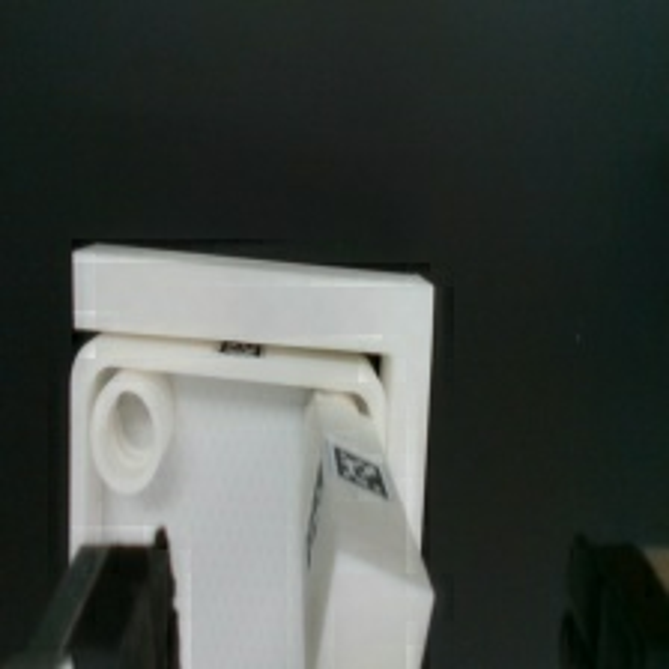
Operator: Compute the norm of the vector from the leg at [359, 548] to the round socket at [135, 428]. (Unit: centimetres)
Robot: 15.3 cm.
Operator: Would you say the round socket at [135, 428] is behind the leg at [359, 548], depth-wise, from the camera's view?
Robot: Yes.
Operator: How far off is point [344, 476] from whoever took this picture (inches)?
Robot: 7.0 in.
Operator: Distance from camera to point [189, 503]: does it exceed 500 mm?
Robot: No.
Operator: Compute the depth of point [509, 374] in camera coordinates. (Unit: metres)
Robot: 0.273 m.
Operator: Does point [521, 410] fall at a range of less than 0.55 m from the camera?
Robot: Yes.
